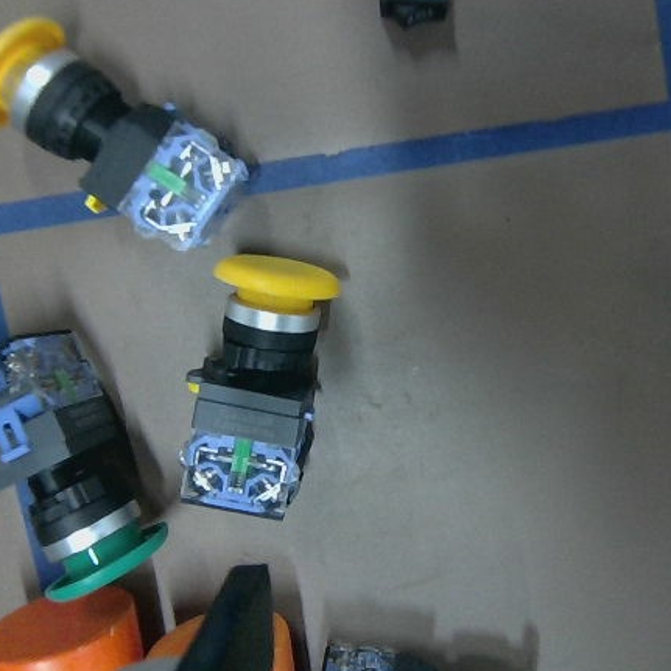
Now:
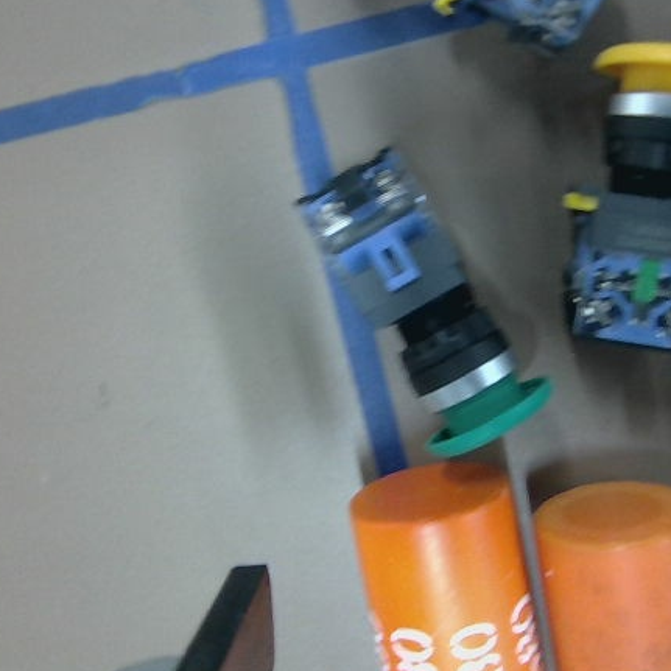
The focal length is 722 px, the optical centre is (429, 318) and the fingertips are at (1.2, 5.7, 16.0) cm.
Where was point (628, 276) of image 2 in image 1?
[225, 452]
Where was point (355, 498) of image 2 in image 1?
out of view
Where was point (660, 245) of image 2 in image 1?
[249, 429]
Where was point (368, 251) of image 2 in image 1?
out of view
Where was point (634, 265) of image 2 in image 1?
[230, 443]
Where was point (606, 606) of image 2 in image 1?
out of view
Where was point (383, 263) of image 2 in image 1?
[3, 436]
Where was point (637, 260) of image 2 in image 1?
[232, 440]
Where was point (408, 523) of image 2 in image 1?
[26, 661]
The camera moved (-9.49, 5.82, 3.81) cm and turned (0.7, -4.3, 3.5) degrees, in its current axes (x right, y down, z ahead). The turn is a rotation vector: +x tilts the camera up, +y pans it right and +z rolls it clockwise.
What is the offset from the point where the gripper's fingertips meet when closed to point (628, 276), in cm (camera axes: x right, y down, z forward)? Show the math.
Match in image 1: (225, 452)
Lens distortion: small
Without the rotation = (225, 452) rotated by (-0.7, 4.3, -3.5) degrees = (291, 469)
Shift in x = 291 − 628 = -337 px
Pixels from centre = 291 − 429 = -138 px
Depth = (focal length × move right − pixels from centre × move ahead) ÷ shift = (722 × (-9.49) − (-138) × 3.81) ÷ (-337) = (-6851.78 − (-525.78)) ÷ (-337) = -6326 ÷ (-337) = 18.8 cm
Right of the camera = (x − centre x) × depth ÷ focal length = (628 − 429) × 18.8 ÷ 722 = 5.2 cm
Down from the camera = (y − centre y) × depth ÷ focal length = (276 − 318) × 18.8 ÷ 722 = -1.1 cm
Offset = (right, down, depth) − fingertips = (5.2, -1.1, 18.8) − (1.2, 5.7, 16.0) = (4.0, -6.8, 2.8) cm
If I closed now, would that point be between the fingertips? no
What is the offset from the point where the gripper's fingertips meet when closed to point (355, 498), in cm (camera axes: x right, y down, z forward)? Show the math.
Match in image 1: out of view, so can't triangulate
Depth ≈ 20.5 cm
Right of the camera = (x − centre x) × depth ÷ focal length = (355 − 429) × 20.5 ÷ 722 = -2.1 cm
Down from the camera = (y − centre y) × depth ÷ focal length = (498 − 318) × 20.5 ÷ 722 = 5.1 cm
Offset = (right, down, depth) − fingertips = (-2.1, 5.1, 20.5) − (1.2, 5.7, 16.0) = (-3.3, -0.6, 4.5) cm
If I closed now, would that point be between the fingertips? no
